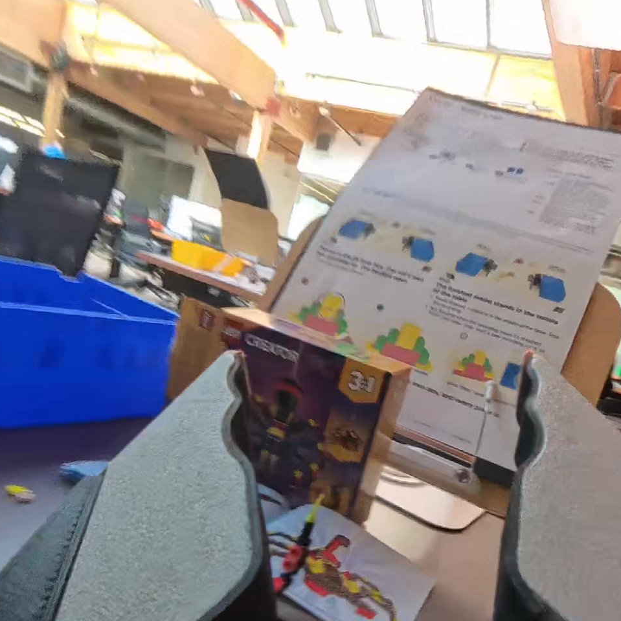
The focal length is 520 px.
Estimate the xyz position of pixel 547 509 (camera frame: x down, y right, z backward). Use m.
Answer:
(0.032, 0.038, -0.074)

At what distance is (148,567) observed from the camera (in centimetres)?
7.2

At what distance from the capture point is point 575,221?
0.517 m

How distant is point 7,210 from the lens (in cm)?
182.4

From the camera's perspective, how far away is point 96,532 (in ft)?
0.260

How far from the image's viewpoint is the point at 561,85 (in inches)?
177.63

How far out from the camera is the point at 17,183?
6.077 ft

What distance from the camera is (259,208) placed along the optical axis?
2.411 m

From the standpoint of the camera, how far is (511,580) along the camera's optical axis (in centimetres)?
6.3

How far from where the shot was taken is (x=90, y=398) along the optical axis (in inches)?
19.48

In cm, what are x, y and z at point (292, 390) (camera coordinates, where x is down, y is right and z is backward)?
(6.8, -1.0, -40.9)

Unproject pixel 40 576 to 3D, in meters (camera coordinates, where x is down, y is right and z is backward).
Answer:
(0.038, -0.036, -0.072)
